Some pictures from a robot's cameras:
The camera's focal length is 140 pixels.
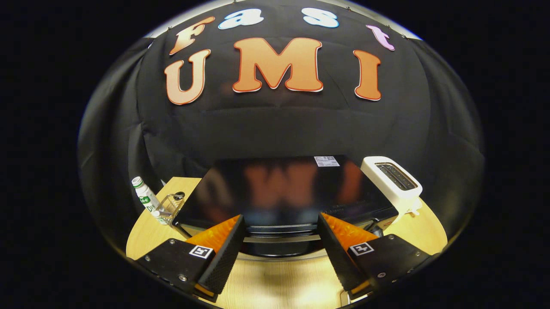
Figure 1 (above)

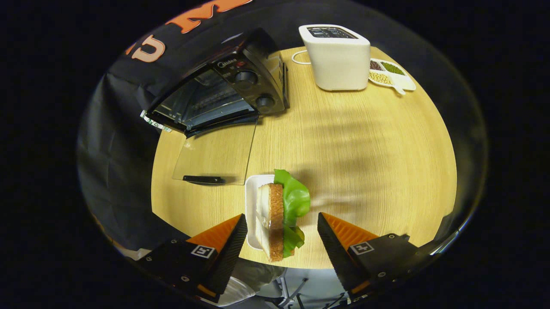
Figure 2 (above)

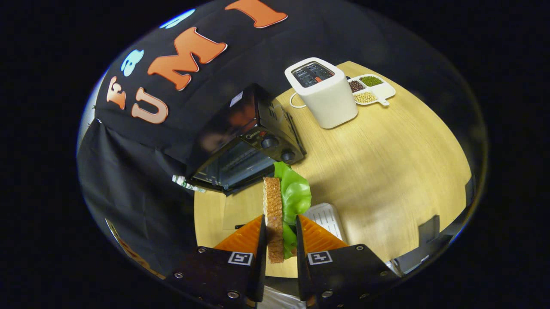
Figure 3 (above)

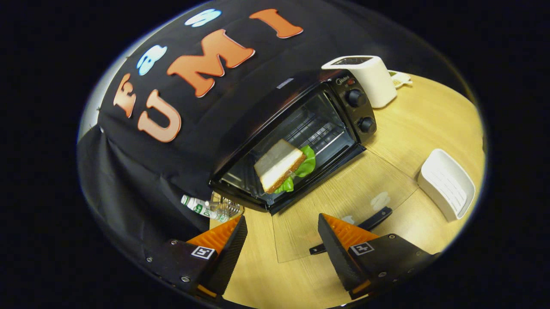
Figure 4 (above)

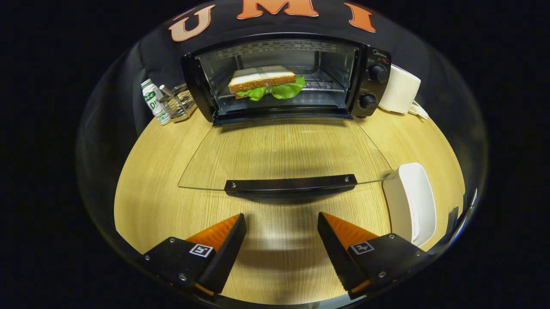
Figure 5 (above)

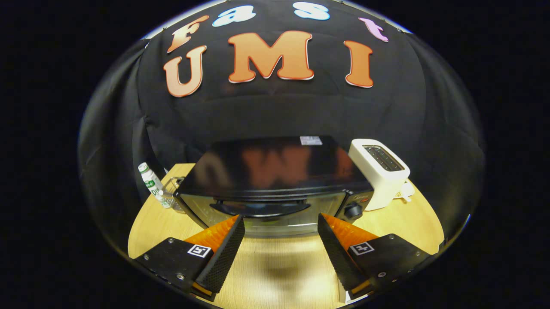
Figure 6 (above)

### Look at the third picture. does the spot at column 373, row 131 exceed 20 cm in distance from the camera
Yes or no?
yes

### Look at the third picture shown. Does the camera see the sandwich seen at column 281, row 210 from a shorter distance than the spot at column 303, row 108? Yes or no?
yes

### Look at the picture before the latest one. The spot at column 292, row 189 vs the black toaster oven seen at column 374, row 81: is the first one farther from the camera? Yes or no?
no

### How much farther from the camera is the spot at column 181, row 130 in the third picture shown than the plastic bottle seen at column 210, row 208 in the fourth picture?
33.7 cm

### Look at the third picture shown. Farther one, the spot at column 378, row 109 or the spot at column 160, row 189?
the spot at column 160, row 189

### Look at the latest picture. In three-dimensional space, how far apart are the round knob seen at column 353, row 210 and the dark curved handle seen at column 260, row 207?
14.4 cm

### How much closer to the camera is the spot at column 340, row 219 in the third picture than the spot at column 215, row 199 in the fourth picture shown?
32.3 cm

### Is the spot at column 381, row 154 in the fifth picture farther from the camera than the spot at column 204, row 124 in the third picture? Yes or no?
no

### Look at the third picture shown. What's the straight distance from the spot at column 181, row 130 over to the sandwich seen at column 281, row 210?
90.9 cm

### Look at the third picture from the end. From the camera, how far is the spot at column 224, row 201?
39.3 cm

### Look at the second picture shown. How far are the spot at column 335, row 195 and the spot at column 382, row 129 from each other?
17.2 cm

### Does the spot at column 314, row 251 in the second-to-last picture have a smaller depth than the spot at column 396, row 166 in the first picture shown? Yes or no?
yes

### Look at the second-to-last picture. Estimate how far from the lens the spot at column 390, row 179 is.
15.1 cm

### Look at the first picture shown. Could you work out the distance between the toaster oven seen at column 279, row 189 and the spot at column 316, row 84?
47.6 cm

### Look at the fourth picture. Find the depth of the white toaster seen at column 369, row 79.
22.7 cm

